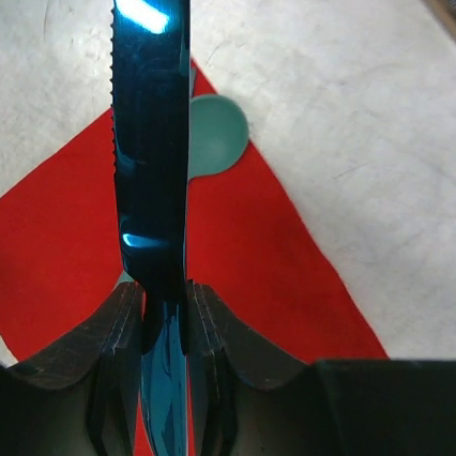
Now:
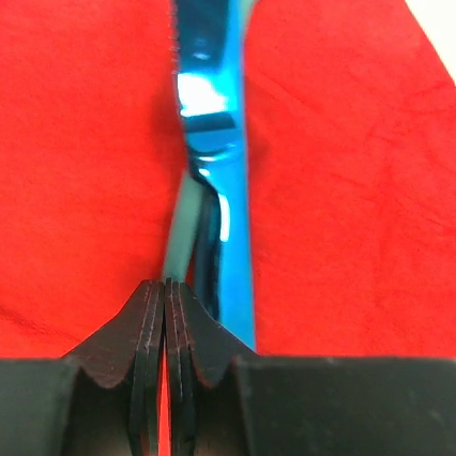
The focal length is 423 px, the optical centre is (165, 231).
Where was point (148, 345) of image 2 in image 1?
on the gripper
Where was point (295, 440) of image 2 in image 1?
on the gripper
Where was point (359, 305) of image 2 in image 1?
hidden
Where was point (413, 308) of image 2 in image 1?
hidden
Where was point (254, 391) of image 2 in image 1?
on the gripper
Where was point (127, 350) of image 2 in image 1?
on the gripper
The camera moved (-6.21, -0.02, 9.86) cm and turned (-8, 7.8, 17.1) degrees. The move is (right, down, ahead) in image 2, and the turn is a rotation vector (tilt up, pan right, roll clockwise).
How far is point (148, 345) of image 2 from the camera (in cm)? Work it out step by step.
Same point in image 1: it moves with the camera, so can't triangulate
Depth by eye ≈ 8.8 cm
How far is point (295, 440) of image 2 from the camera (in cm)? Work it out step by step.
Same point in image 1: it moves with the camera, so can't triangulate
Depth by eye ≈ 3.0 cm
